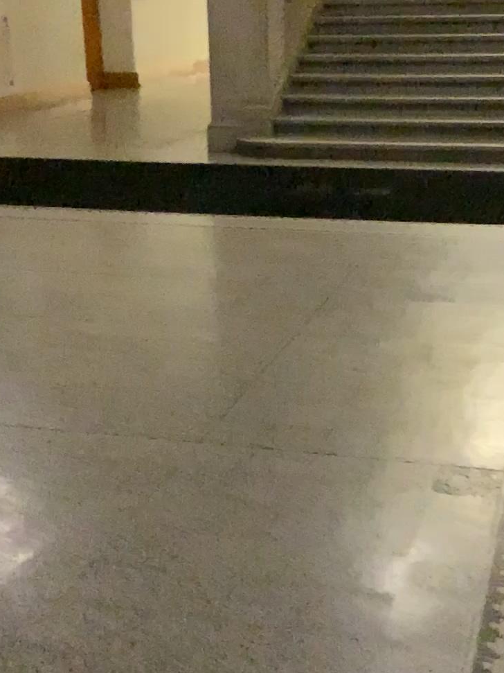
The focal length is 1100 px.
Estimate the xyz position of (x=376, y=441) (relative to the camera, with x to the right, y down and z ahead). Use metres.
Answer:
(0.41, 0.35, 3.58)

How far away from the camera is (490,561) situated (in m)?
2.83

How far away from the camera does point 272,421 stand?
3.78m

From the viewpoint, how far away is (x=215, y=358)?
4.40 meters

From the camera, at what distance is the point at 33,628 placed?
261 centimetres

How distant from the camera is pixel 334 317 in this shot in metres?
4.86

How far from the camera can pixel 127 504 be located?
3232 millimetres

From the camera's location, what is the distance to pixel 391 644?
250 centimetres

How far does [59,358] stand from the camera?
14.6 ft

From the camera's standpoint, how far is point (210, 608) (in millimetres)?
2678
